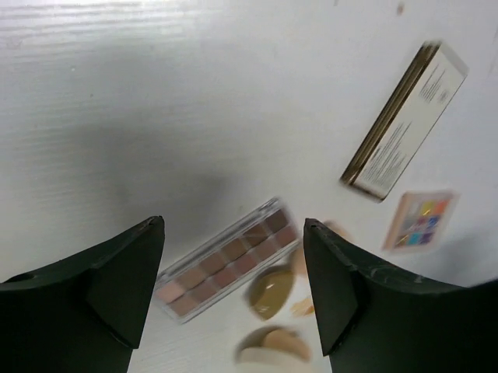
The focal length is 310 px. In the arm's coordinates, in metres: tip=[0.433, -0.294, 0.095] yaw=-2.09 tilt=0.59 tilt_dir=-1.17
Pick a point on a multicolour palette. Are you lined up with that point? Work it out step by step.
Multicolour palette: pixel (420, 220)
Where the gripper would land: (195, 171)
Error right in the image ≈ 0.242 m
Error up in the image ≈ -0.090 m
Image right, in the arm's axes = (cos(yaw), sin(yaw)) = (cos(-2.09), sin(-2.09)) = (-0.496, -0.868)
Image up, in the arm's axes = (-sin(yaw), cos(yaw)) = (0.868, -0.496)
Move = error right × image right + error up × image up = 0.242 × (-0.496, -0.868) + (-0.090) × (0.868, -0.496) = (-0.198, -0.165) m
New position = tip + move = (0.433, -0.294) + (-0.198, -0.165) = (0.235, -0.459) m
Length of the move = √((-0.198)² + (-0.165)²) = 0.258 m
Lined up (within 0.02 m)? 0.258 ≥ 0.02, so no
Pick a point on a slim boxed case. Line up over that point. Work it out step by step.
Slim boxed case: pixel (405, 120)
Where the gripper would land: (195, 171)
Error right in the image ≈ 0.175 m
Error up in the image ≈ 0.025 m
Image right, in the arm's axes = (cos(yaw), sin(yaw)) = (cos(-2.09), sin(-2.09)) = (-0.496, -0.868)
Image up, in the arm's axes = (-sin(yaw), cos(yaw)) = (0.868, -0.496)
Move = error right × image right + error up × image up = 0.175 × (-0.496, -0.868) + 0.025 × (0.868, -0.496) = (-0.065, -0.164) m
New position = tip + move = (0.433, -0.294) + (-0.065, -0.164) = (0.368, -0.458) m
Length of the move = √((-0.065)² + (-0.164)²) = 0.176 m
Lined up already (within 0.02 m)? 0.176 ≥ 0.02, so no
